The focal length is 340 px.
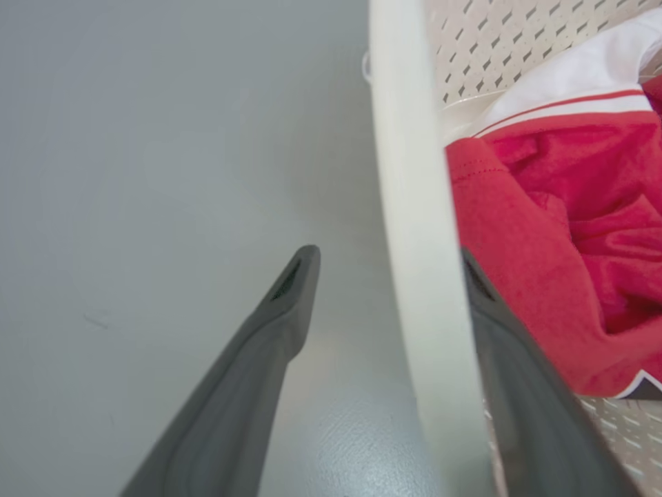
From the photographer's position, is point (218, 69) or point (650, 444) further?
point (218, 69)

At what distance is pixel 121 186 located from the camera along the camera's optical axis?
0.703ft

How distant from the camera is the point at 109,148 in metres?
0.216

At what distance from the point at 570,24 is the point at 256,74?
17.2cm

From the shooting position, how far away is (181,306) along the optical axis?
0.209 meters

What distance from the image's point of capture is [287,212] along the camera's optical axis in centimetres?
20.5

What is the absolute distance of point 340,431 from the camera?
0.199 m

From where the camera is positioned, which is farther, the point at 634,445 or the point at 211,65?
the point at 211,65

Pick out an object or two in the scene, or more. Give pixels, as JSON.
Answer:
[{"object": "handle", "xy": [414, 275]}]

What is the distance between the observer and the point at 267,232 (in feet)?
0.676

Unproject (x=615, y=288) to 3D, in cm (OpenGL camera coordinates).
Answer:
(11.9, -1.7, -12.6)

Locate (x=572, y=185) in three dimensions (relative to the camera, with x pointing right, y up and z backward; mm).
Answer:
(104, 27, -132)

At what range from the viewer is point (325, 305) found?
0.202 meters

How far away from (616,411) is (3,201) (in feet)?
1.169

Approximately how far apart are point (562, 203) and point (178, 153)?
211 mm

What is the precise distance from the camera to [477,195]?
0.119m

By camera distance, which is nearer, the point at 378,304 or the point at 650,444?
the point at 650,444
